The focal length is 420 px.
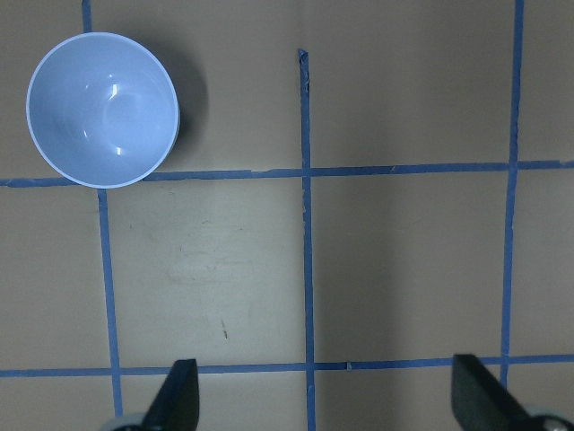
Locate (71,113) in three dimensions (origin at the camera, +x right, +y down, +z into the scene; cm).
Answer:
(-24.0, -10.8, 45.0)

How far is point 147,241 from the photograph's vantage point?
1.624 feet

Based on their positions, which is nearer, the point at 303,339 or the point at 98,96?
the point at 98,96

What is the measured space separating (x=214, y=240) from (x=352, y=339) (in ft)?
0.69

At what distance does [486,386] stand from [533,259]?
1.453ft

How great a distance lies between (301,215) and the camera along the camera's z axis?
49.1 centimetres

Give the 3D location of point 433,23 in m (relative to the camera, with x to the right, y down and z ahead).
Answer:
(0.151, -0.206, 0.453)

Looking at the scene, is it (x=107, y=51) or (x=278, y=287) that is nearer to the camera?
(x=107, y=51)

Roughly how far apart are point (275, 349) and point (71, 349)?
0.25 metres

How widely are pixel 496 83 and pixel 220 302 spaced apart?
0.40 m

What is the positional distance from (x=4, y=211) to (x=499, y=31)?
0.59m

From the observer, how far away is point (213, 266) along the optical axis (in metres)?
0.50

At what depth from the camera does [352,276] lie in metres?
0.51

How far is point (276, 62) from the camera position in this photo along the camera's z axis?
46.1 centimetres

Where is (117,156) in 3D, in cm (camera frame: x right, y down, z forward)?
(-19.9, -6.5, 47.0)

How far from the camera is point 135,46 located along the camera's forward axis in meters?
0.41

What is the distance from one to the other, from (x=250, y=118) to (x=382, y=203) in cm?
17.9

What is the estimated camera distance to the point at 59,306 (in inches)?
19.98

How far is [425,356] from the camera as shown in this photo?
0.52 metres

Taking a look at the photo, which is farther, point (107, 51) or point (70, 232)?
point (70, 232)

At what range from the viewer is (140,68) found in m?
0.44
